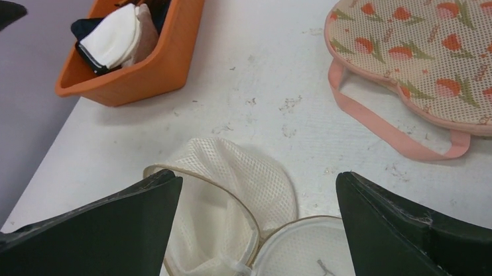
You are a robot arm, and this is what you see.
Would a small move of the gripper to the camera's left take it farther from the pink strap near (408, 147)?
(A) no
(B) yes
B
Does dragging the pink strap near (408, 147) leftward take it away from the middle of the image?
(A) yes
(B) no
B
